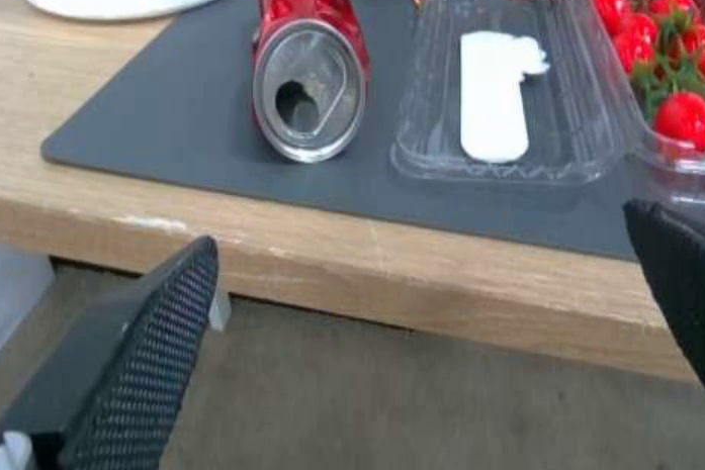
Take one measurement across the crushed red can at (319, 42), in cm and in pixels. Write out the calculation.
Physical size: about 5.0 cm
Opposite edges: (256, 41), (364, 44)
Size in pixels = sqrt((364 - 256)^2 + (44 - 41)^2) = 108 px
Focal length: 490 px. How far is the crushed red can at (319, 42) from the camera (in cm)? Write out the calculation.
Depth = focal length * physical size / size in pixels = 490 * 5.0 / 108 = 22.7 cm
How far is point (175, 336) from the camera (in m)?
0.097
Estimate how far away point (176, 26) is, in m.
0.357
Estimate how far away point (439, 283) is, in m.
0.198
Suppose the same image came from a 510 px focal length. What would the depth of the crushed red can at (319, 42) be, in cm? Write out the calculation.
Depth = focal length * physical size / size in pixels = 510 * 5.0 / 108 = 23.6 cm
